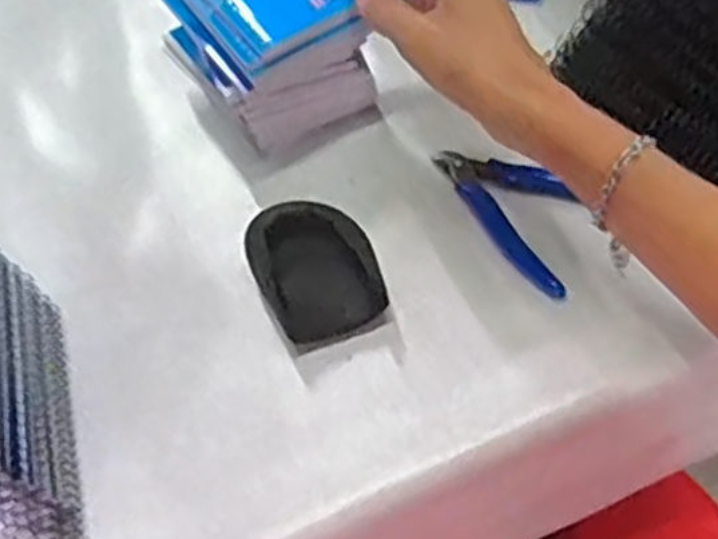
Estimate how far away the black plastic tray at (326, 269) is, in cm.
52.7
